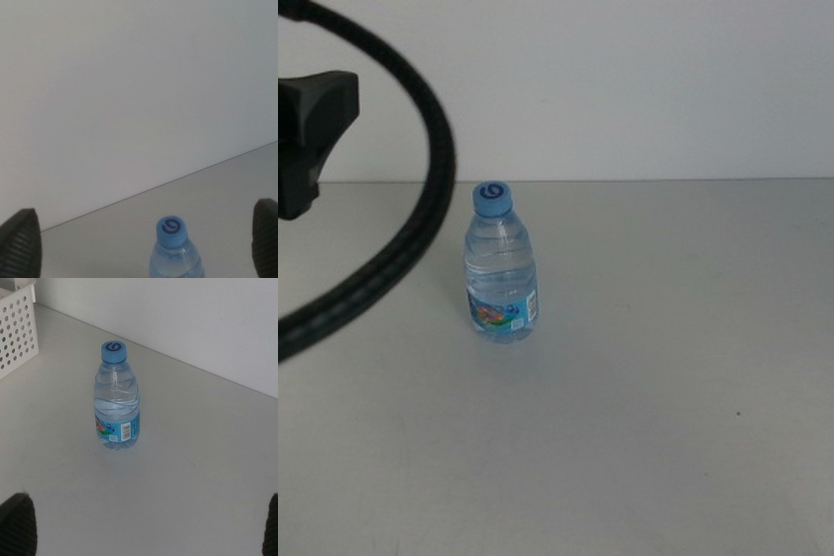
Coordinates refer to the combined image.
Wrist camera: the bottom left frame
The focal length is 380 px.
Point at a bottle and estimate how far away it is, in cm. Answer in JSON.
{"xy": [118, 399], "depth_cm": 48.1}
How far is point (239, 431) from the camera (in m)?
0.60
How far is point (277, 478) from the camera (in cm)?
53.3
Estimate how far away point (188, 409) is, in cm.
63.5
